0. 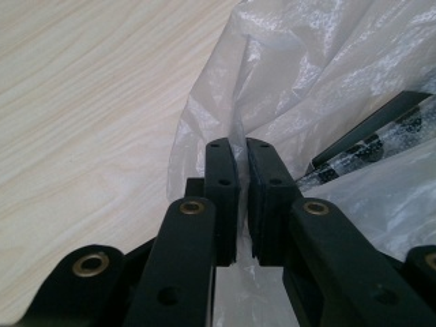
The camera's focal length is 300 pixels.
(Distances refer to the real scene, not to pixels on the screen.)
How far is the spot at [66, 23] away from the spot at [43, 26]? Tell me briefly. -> Estimated: 23 mm.
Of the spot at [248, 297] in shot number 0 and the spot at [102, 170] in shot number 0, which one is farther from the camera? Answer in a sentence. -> It would be the spot at [102, 170] in shot number 0.
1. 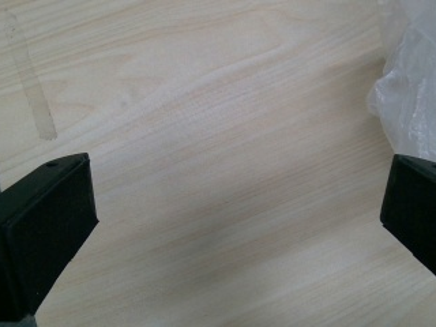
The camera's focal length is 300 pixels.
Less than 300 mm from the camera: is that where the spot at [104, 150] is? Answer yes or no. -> Yes.
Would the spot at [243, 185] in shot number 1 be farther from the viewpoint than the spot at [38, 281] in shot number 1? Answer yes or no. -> Yes.
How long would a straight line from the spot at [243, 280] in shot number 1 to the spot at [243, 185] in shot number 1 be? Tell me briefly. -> Just about 46 mm.
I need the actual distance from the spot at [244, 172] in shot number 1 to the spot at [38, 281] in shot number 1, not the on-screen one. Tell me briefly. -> Approximately 107 mm.
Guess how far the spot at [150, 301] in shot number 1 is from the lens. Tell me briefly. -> Close to 142 mm.
